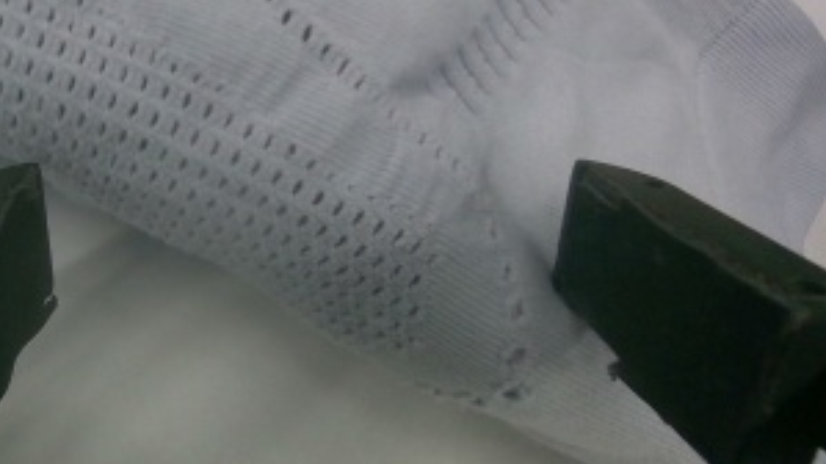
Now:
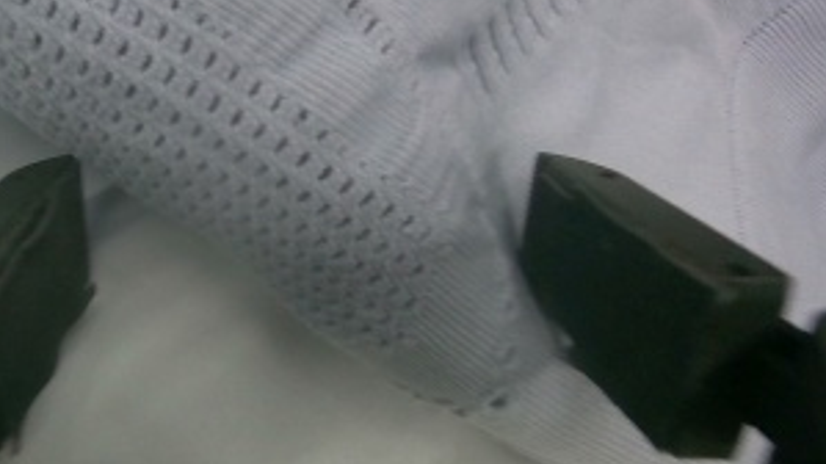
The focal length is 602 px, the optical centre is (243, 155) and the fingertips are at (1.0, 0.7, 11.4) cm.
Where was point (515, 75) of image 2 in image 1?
[496, 96]
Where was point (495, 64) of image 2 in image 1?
[474, 88]
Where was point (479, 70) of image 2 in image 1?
[459, 94]
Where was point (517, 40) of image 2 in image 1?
[491, 65]
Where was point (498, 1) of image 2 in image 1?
[463, 33]
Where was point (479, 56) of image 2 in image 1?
[455, 82]
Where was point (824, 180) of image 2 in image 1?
[787, 179]
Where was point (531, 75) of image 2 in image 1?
[512, 95]
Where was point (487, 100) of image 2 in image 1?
[476, 120]
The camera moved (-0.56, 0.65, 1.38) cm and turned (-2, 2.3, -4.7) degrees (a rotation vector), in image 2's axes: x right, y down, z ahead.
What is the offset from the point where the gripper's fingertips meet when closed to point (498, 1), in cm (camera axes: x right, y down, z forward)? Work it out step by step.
In image 1: (463, 33)
Lens distortion: small
Without the rotation = (463, 33) rotated by (2, -2.3, 4.7) degrees = (447, 30)
Disparity in x = 447 − 498 = -51 px
Pixels from centre = 447 − 243 = 204 px
Depth = (focal length × move right − pixels from centre × move ahead) ÷ disparity = (602 × (-0.56) − 204 × 1.38) ÷ (-51) = (-337.12 − 281.52) ÷ (-51) = -618.64 ÷ (-51) = 12.1 cm
Right of the camera = (x − centre x) × depth ÷ focal length = (498 − 243) × 12.1 ÷ 602 = 5.1 cm
Down from the camera = (y − centre y) × depth ÷ focal length = (1 − 155) × 12.1 ÷ 602 = -3.1 cm
Offset = (right, down, depth) − fingertips = (5.1, -3.1, 12.1) − (1.0, 0.7, 11.4) = (4.1, -3.8, 0.7) cm
Would closing now pinch that exact spot? no
